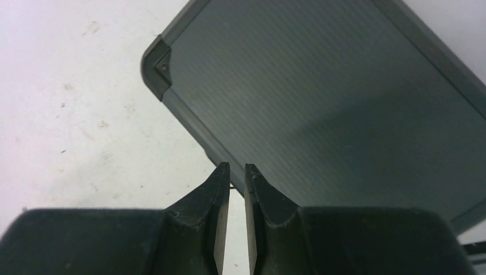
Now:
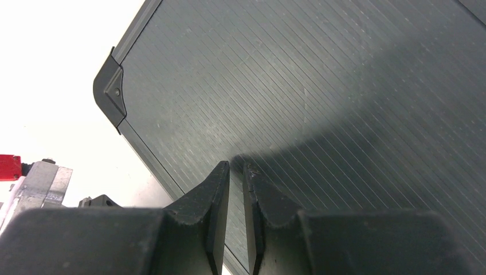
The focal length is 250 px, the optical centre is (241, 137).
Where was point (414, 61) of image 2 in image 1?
[355, 57]
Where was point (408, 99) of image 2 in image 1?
[353, 77]
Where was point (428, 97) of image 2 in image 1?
[362, 75]
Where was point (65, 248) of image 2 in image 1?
on the gripper
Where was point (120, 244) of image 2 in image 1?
on the gripper
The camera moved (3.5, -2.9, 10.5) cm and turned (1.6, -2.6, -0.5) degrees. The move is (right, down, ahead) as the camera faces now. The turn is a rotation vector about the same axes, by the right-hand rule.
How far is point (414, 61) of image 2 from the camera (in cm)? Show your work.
Same point in image 1: (355, 57)
Lens distortion: small
Corrected for the turn = (355, 57) rotated by (-1.6, 2.6, 0.5) degrees = (369, 64)
Shift in x = 369 - 414 = -45 px
Pixels from centre = 369 - 241 = 128 px
Depth = (focal length × move right - pixels from centre × move ahead) / shift = (250 × 3.5 - 128 × 10.5) / (-45) = (875 - 1344) / (-45) = -469 / (-45) = 10.4 cm
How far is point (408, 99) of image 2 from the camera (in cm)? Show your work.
Same point in image 1: (353, 77)
Lens distortion: small
Corrected for the turn = (353, 77) rotated by (-1.6, 2.6, 0.5) degrees = (367, 84)
Shift in x = 367 - 408 = -41 px
Pixels from centre = 367 - 241 = 126 px
Depth = (focal length × move right - pixels from centre × move ahead) / shift = (250 × 3.5 - 126 × 10.5) / (-41) = (875 - 1323) / (-41) = -448 / (-41) = 10.9 cm
